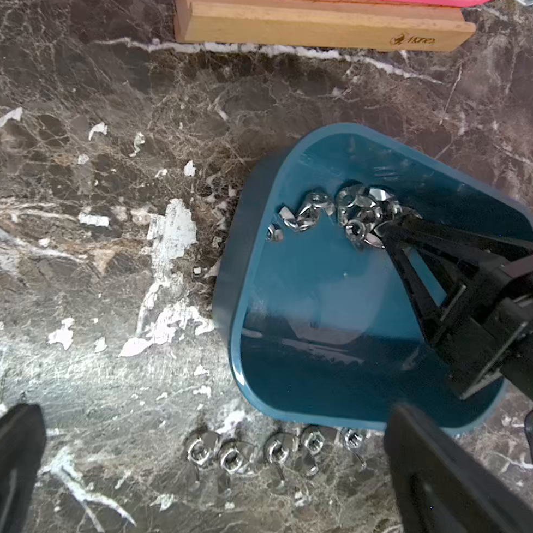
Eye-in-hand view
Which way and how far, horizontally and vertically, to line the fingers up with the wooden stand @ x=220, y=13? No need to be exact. Right by 0.00 m and up by 0.09 m
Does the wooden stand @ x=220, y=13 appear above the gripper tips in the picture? Yes
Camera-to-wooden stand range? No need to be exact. About 0.18 m
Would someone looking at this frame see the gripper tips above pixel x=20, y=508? Yes
